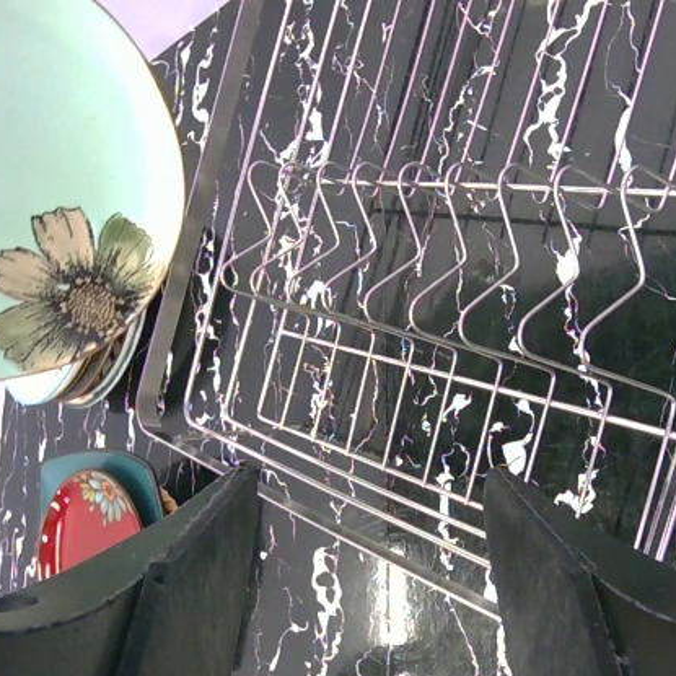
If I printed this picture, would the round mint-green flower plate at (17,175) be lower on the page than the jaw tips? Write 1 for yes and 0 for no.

0

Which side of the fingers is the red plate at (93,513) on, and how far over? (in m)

0.230 m to the left

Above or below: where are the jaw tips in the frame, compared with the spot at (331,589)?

above

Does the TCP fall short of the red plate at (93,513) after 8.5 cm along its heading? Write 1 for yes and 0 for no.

1

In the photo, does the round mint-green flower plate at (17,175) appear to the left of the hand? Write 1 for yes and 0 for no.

1

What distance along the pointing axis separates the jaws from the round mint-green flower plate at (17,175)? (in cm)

20.5 cm

